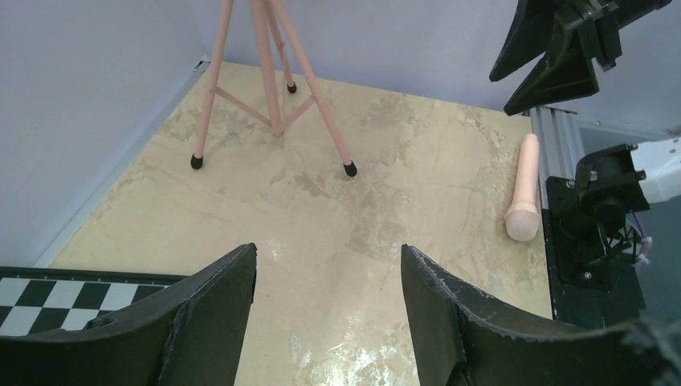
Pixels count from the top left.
Could you estimate how far the peach tube seen at (526,185) is from the camera (cm)?
=> 55.6
Tell me the distance from the viewpoint to point (369,240). (in cm)
=> 52.7
distance the peach tube seen at (526,185) and point (275,231)
(in cm)
=> 40.8
Estimate how far from the lens point (275,231) is. (in cm)
=> 52.9
For this image, determine the depth of point (618,244). (in cm)
=> 50.0
Check whether the distance from the camera to point (119,22) is below 80 cm.
=> yes
